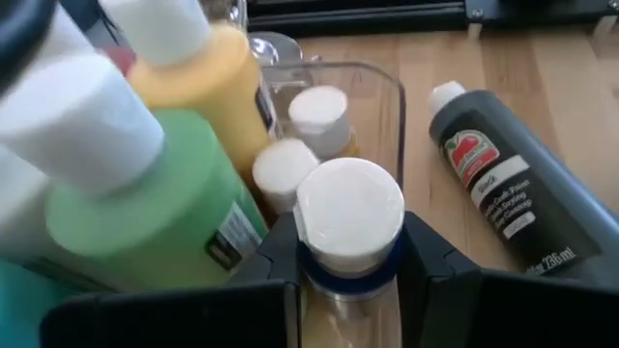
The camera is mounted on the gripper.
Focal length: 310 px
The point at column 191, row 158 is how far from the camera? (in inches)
About 3.5 inches.
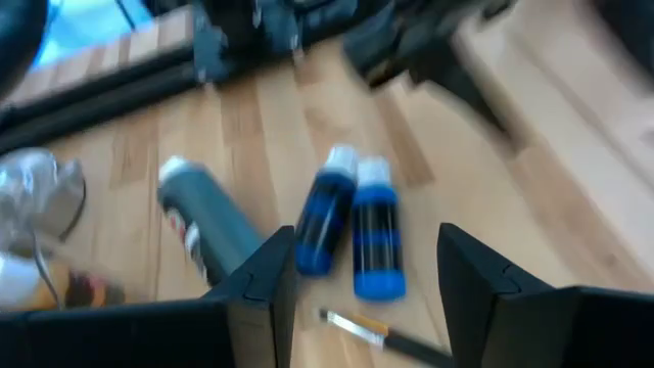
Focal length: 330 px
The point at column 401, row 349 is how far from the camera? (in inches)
About 8.2 inches.
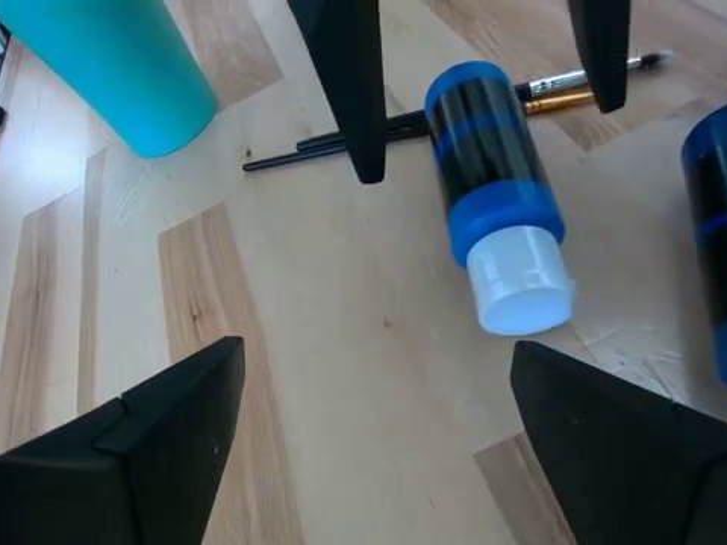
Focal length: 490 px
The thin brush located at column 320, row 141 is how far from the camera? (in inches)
About 9.1 inches.
